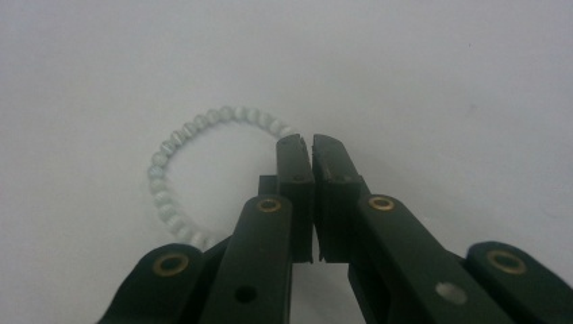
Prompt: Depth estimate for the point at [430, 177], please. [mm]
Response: 116

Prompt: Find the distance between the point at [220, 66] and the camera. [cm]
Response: 13.7

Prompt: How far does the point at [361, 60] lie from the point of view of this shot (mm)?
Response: 138

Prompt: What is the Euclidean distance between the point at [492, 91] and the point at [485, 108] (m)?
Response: 0.011

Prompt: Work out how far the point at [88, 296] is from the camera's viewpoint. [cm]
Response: 9.8

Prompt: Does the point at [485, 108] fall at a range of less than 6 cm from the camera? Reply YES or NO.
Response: NO

